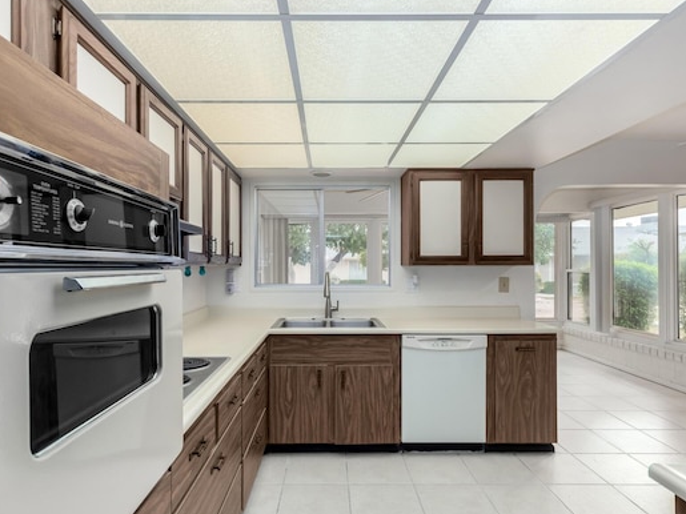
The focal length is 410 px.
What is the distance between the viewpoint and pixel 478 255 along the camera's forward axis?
3.28 meters

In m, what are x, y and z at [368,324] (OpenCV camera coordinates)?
(0.20, 0.56, 3.41)

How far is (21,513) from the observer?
41 centimetres

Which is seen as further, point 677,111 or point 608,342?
point 608,342

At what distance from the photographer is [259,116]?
2.12 m

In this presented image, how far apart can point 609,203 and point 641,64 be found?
4.30 m

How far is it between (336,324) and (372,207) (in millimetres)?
1636

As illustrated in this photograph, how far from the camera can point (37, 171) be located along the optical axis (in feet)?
1.53

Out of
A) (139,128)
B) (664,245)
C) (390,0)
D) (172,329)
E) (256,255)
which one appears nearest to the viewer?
(172,329)

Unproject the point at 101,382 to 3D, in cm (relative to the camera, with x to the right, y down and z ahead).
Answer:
(-37, 19, 61)

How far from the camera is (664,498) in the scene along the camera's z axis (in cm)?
236

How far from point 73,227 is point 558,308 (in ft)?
22.6

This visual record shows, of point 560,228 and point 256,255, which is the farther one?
point 560,228

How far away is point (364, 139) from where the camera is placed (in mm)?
2514

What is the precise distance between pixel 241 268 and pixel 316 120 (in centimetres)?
177

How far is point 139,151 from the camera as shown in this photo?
79cm

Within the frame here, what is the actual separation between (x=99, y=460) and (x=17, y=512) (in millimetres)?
170

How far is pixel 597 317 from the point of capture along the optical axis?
5496mm

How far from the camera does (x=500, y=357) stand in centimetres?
290

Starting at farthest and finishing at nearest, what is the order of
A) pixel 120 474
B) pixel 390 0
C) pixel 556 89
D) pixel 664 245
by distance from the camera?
pixel 664 245 > pixel 556 89 > pixel 390 0 > pixel 120 474

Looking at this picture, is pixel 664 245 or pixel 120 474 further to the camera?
pixel 664 245

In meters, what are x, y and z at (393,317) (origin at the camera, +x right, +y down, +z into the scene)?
(0.43, 0.52, 3.52)

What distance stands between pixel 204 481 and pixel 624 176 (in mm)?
3859
